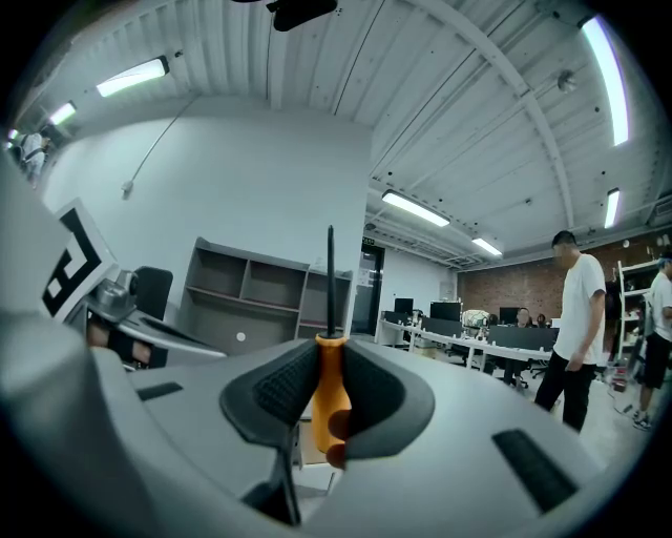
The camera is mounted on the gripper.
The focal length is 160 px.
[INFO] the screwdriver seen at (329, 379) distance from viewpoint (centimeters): 9.8
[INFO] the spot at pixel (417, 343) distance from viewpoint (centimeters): 252.5
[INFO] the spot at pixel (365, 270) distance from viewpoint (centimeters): 393.9
